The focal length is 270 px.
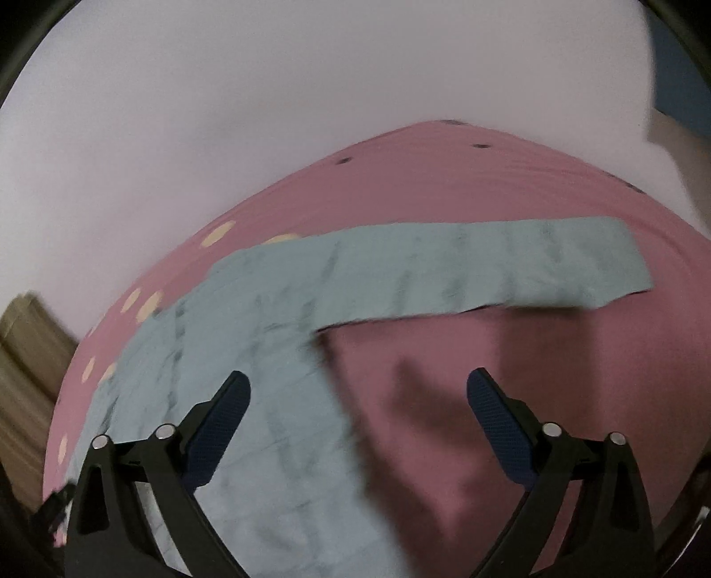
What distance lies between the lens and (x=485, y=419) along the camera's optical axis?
0.293ft

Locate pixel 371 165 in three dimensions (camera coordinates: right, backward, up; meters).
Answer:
(0.032, -0.558, 0.292)

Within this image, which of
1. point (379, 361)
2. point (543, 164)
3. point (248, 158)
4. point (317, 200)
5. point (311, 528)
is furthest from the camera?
point (248, 158)

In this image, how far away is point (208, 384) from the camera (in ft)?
0.83

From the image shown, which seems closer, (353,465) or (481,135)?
(353,465)

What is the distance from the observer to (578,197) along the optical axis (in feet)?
0.89

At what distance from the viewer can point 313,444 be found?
0.17m

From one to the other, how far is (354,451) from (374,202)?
0.37m

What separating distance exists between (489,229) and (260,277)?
0.31 m

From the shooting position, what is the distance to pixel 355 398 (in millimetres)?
199

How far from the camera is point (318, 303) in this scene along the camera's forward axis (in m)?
0.29

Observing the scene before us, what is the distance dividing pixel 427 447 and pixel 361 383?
74 mm

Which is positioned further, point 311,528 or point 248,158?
point 248,158

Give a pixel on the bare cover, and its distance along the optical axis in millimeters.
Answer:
[512, 356], 182 millimeters

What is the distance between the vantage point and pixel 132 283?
0.77m

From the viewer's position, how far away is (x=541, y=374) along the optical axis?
0.16m

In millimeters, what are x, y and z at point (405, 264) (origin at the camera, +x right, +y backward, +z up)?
(51, -282, 34)

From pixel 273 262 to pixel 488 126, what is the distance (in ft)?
2.39
